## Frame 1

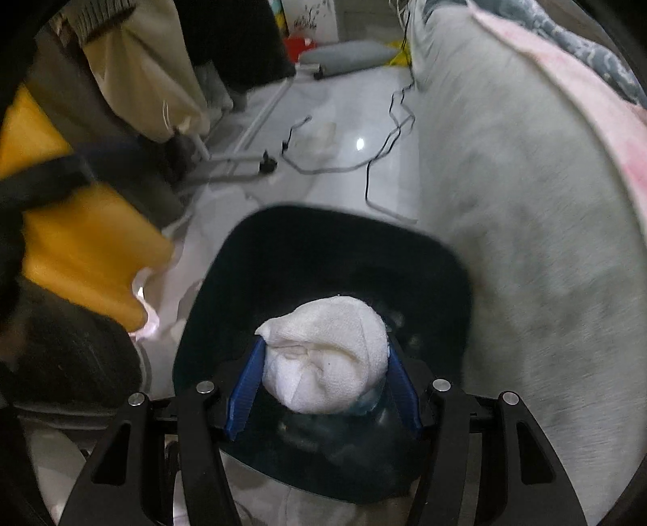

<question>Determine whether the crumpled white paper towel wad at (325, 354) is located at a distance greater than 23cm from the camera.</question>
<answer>No.</answer>
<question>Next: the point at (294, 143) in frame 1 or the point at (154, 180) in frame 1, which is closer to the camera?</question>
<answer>The point at (154, 180) in frame 1.</answer>
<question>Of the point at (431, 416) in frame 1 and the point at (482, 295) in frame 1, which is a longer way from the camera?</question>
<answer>The point at (482, 295) in frame 1.</answer>
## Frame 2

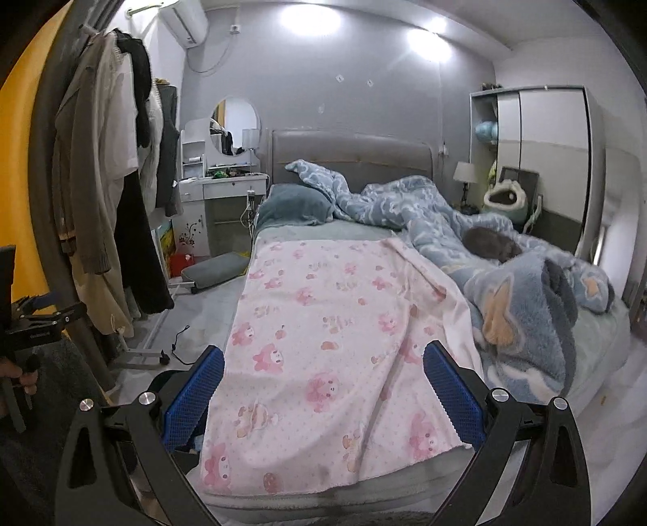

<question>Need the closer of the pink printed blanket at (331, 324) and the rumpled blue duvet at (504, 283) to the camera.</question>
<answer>The rumpled blue duvet.</answer>
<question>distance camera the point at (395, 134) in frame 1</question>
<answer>64.7cm.</answer>
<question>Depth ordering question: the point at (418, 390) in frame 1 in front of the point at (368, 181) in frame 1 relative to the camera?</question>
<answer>Yes.</answer>
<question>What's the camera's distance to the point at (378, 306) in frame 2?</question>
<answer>51.3cm.</answer>
